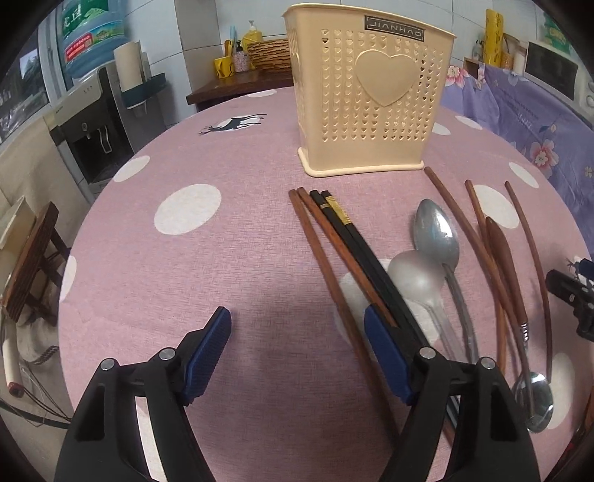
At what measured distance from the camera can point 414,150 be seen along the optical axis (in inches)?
7.64

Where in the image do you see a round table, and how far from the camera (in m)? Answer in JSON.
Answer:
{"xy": [185, 267], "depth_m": 0.152}

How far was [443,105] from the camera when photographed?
52.9 centimetres

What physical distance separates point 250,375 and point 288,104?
1.374ft

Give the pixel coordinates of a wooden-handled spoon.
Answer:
(505, 267)

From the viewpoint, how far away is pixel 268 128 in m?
0.292

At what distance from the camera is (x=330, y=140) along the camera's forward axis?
0.585ft

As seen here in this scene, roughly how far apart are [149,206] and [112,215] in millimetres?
62

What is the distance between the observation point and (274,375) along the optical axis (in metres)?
0.106

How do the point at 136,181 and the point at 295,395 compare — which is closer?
the point at 295,395

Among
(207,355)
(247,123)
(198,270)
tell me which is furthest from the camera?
(247,123)

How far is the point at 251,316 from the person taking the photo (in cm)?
12.7

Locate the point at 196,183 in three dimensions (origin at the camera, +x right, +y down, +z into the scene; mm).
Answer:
(-107, -69, 217)

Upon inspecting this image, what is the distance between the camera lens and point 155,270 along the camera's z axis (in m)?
0.152

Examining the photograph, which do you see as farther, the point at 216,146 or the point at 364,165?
the point at 216,146

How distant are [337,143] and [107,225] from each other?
0.859 ft

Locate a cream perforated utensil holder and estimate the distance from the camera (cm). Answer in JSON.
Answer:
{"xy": [367, 96], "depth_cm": 14.6}

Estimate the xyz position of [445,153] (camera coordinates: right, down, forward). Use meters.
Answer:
(0.198, -0.129, 0.239)

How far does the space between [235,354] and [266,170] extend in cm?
17.4

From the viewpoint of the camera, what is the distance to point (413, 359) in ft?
0.222
